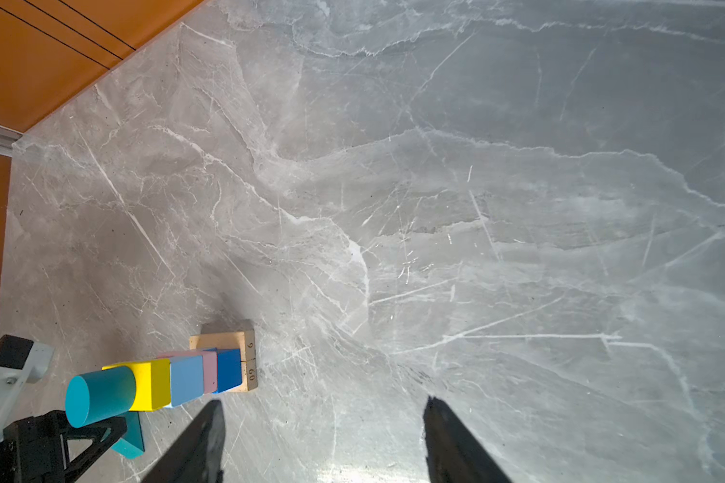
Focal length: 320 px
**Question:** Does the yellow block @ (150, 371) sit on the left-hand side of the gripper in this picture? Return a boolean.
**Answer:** true

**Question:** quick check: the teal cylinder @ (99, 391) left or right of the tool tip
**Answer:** left

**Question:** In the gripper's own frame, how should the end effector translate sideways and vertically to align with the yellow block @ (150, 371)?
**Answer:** 11.9 cm left and 9.5 cm down

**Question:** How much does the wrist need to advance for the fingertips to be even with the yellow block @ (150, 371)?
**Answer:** about 10.0 cm

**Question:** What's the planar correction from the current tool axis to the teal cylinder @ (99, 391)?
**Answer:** 14.4 cm left and 9.4 cm down

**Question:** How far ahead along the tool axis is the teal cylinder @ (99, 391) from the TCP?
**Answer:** about 8.4 cm

